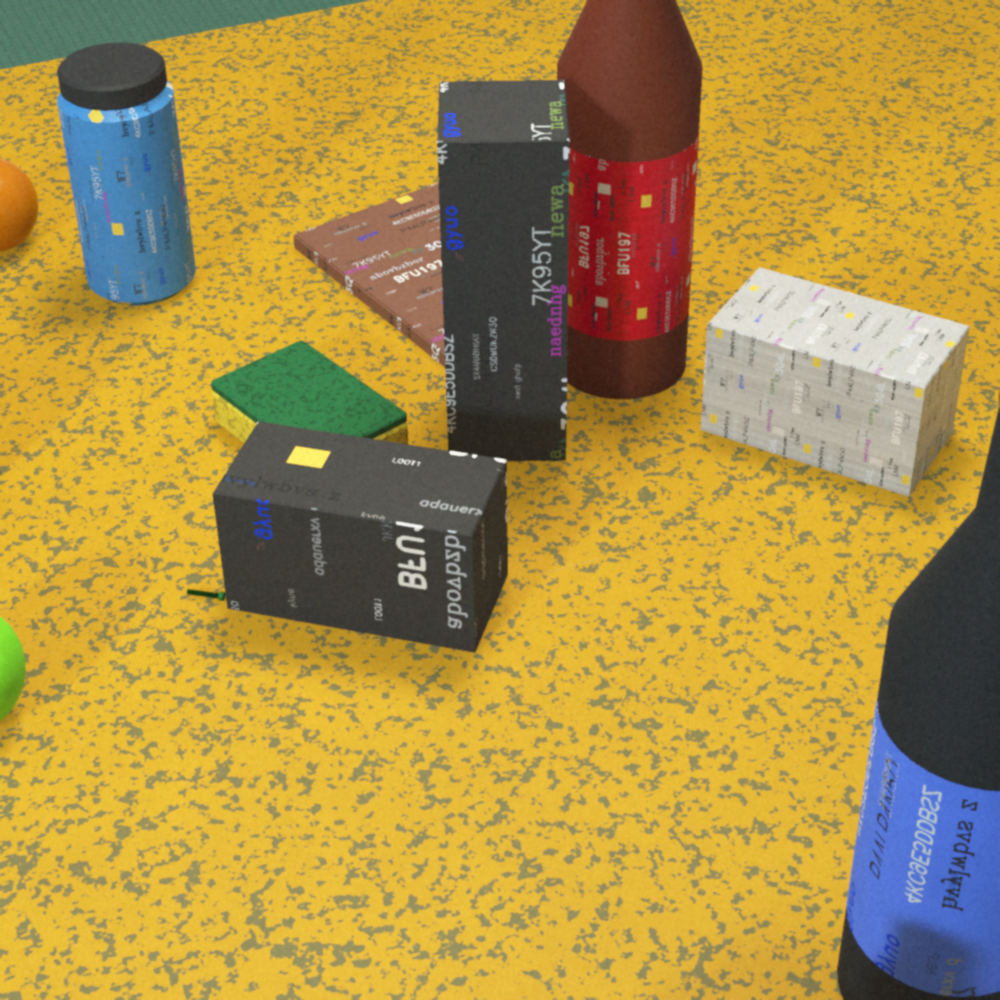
Operator: Which is closest to the camera between the box at column 505, row 266 and pixel column 996, row 883? Reply in plain English.
Robot: Pixel column 996, row 883 is closer.
Operator: Nearer to camera: pixel column 434, row 229, or pixel column 546, row 283? Reply in plain English.
Robot: Pixel column 546, row 283 sits closer.
Operator: Depth check: is pixel column 942, row 295 in front of pixel column 747, row 346 from the camera's point of view? (Y/N)
Robot: N
Operator: Straight-line distance, pixel column 924, row 433 to the jar at column 126, row 172? Round it. Reply in plain English.
Robot: It's about 19 in.
Operator: depth from camera for the jar at column 126, row 172
Round it. Reply in plain English.
Robot: 44 in from the camera.
Operator: Tell me the distance between the camera and pixel column 924, row 433. Round it. Reply in plain English.
Robot: The camera is 40 in from pixel column 924, row 433.
Operator: Please report the distance between the lens and pixel column 554, row 326. Round it. Reply in plain English.
Robot: Roughly 39 in from the viewpoint.
